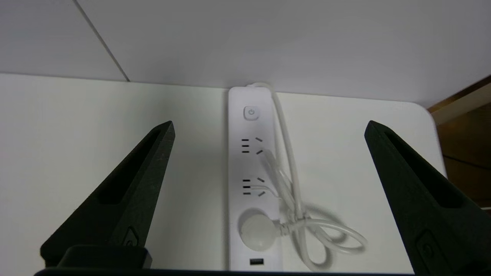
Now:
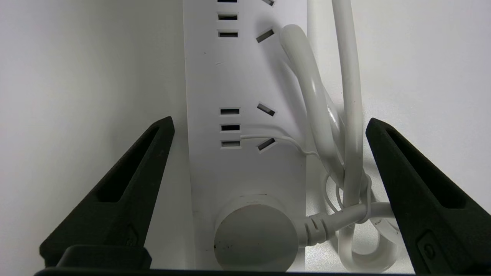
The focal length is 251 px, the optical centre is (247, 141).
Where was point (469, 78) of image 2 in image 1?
[366, 180]
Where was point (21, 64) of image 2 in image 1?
hidden
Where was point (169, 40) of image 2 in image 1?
[213, 159]
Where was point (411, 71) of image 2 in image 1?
[334, 176]
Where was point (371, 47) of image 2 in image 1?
[312, 164]
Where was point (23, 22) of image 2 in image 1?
hidden
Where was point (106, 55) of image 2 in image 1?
[182, 164]
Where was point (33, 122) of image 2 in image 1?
hidden
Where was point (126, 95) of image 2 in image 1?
[189, 184]
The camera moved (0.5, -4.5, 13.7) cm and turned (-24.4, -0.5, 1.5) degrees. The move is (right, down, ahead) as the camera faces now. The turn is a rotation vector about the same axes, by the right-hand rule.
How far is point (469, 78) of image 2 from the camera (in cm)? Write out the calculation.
In image 1: (366, 180)
Lens distortion: small
Corrected for the turn = (366, 180) rotated by (24.4, 0.5, -1.5) degrees = (372, 68)
Shift in x = 372 − 469 = -97 px
Pixels from centre = 372 − 247 = 125 px
Depth = (focal length × move right − pixels from centre × move ahead) ÷ shift = (251 × 0.5 − 125 × 13.7) ÷ (-97) = (125.5 − 1712.5) ÷ (-97) = -1587 ÷ (-97) = 16.4 cm
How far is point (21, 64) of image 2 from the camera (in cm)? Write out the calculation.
In image 1: hidden, so can't triangulate
Depth ≈ 13.2 cm
